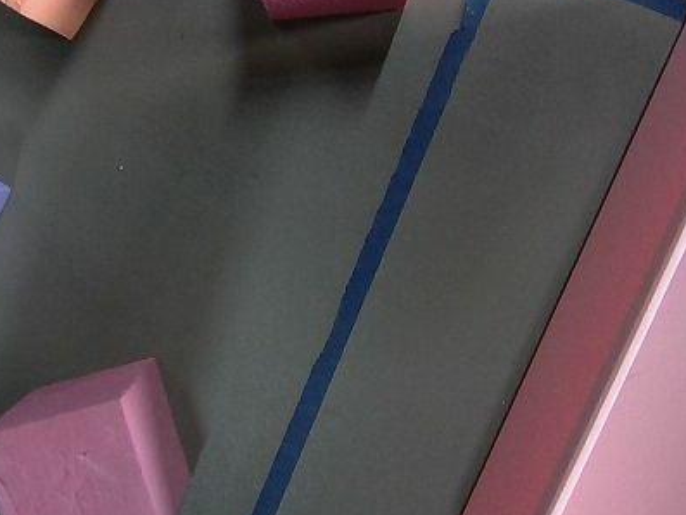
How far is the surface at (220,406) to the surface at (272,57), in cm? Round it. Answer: roughly 16 centimetres
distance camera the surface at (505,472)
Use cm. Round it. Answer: 34 centimetres.
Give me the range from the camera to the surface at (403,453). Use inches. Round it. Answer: I'd say 15 inches.
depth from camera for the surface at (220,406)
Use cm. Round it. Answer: 37 centimetres or so.
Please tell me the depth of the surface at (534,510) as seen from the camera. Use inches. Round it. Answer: Somewhere near 11 inches.
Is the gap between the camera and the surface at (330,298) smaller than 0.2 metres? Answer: nope
